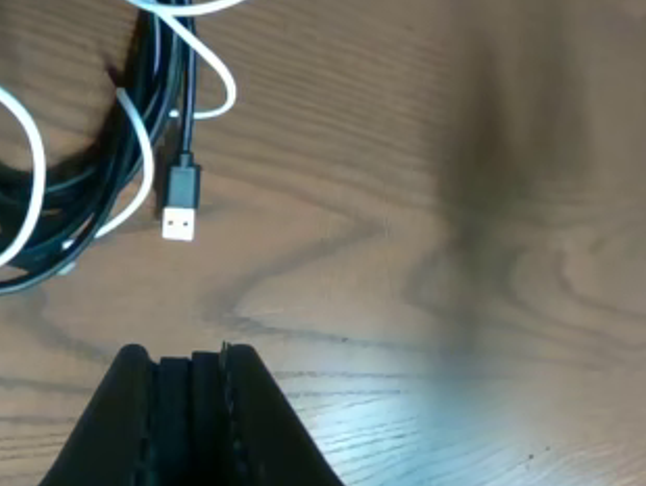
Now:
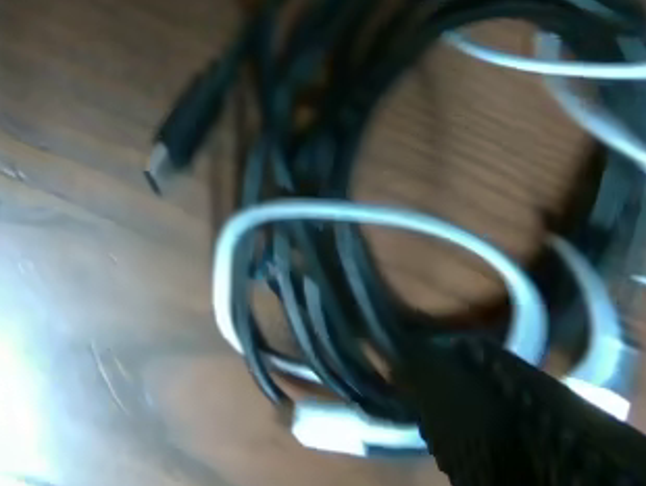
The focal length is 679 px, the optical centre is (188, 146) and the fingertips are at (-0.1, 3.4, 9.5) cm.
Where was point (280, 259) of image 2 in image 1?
out of view
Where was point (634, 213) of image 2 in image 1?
[176, 60]
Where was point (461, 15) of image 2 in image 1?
out of view
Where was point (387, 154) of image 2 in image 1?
out of view
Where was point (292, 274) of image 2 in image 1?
out of view
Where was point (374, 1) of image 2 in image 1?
out of view
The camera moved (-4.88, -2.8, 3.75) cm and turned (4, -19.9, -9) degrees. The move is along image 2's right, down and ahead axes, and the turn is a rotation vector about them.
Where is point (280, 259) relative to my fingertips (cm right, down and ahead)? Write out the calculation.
In image 1: out of view, so can't triangulate
Depth by eye ≈ 17.2 cm
Right of the camera = (x - centre x) * depth / focal length = (280 - 188) * 17.2 / 679 = 2.3 cm
Down from the camera = (y - centre y) * depth / focal length = (259 - 146) * 17.2 / 679 = 2.9 cm
Offset = (right, down, depth) - fingertips = (2.3, 2.9, 17.2) - (-0.1, 3.4, 9.5) = (2.4, -0.5, 7.7) cm
Between the fingers? no
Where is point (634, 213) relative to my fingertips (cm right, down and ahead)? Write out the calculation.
In image 1: (176, 60)
Lens distortion: small
Without the rotation = (176, 60) rotated by (-4, 19.9, 9) degrees = (430, 123)
Parallax in x = 430 - 634 = -204 px
Pixels from centre = 430 - 188 = 242 px
Depth = (focal length * move right - pixels from centre * move ahead) / parallax = (679 * (-4.88) - 242 * 3.75) / (-204) = (-3313.52 - 907.5) / (-204) = -4221.02 / (-204) = 20.7 cm
Right of the camera ≈ 13.8 cm
Down from the camera ≈ 2.1 cm
Offset = (right, down, depth) - fingertips = (13.8, 2.1, 20.7) - (-0.1, 3.4, 9.5) = (13.9, -1.3, 11.2) cm
Between the fingers? no
